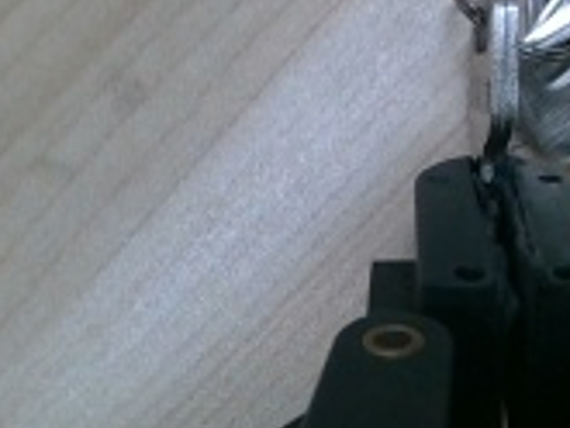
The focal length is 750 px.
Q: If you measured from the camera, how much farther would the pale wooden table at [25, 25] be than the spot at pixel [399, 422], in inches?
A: Around 2.3 inches, I think.
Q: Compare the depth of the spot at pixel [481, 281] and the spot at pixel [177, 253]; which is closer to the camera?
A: Looks like the spot at pixel [481, 281].
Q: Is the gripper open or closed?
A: The gripper looks nearly closed, with only a narrow gap between its jaws.
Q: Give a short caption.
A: Black gripper above a pale wood-grain surface
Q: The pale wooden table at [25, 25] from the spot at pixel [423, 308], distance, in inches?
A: Around 3.1 inches.
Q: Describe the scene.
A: A black gripper comes in from the lower right over a pale surface with diagonal wood grain. Near its tip is a thin metallic piece, with something shiny and silvery partly visible in the top right corner. The rest of the surface in view is bare, and the picture is rather blurry.
